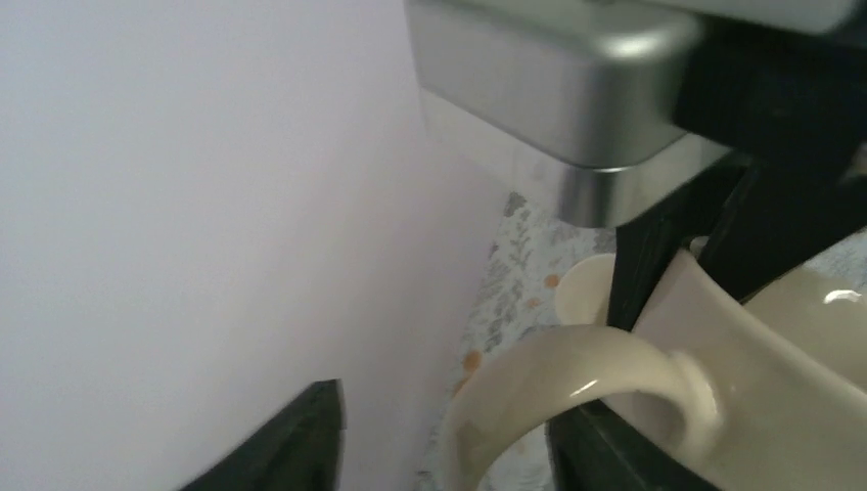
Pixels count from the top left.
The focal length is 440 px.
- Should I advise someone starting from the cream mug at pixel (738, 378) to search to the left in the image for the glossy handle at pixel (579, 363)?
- yes
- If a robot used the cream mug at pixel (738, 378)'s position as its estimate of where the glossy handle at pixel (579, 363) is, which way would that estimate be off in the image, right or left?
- right
